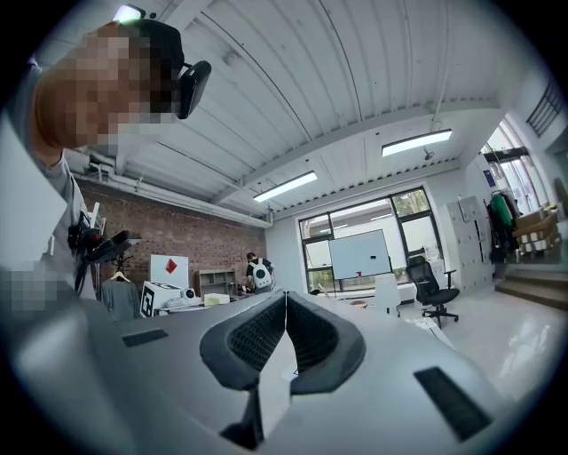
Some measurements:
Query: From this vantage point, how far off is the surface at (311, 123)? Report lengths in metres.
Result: 1.405 m
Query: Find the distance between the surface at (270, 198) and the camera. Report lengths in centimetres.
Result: 324.7 cm
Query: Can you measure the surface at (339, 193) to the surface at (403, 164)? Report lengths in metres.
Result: 1.627 m
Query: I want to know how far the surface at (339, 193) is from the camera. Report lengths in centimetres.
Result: 320.8 cm
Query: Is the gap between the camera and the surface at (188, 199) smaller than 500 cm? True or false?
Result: true
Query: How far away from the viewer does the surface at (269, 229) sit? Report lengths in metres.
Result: 4.292 m
